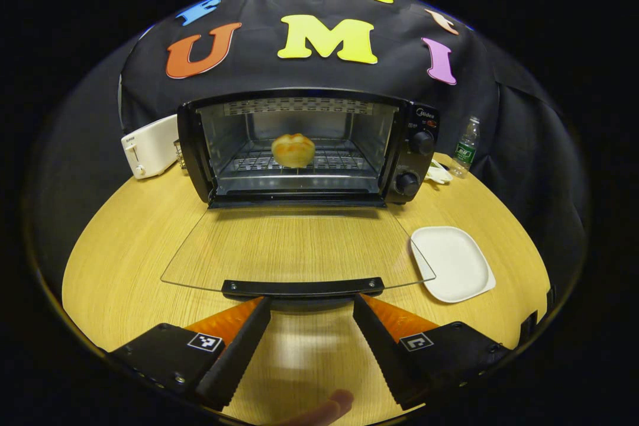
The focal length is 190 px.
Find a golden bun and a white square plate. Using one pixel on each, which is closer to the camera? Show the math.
Golden bun: pixel (293, 149), depth: about 26.5 cm
White square plate: pixel (452, 263), depth: about 20.6 cm
Compare the depths: 20.6 < 26.5
Closer to the camera: white square plate
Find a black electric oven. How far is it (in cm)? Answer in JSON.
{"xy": [412, 148], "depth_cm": 20.9}
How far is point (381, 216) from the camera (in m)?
0.282
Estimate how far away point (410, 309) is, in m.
0.167
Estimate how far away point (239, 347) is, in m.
0.072
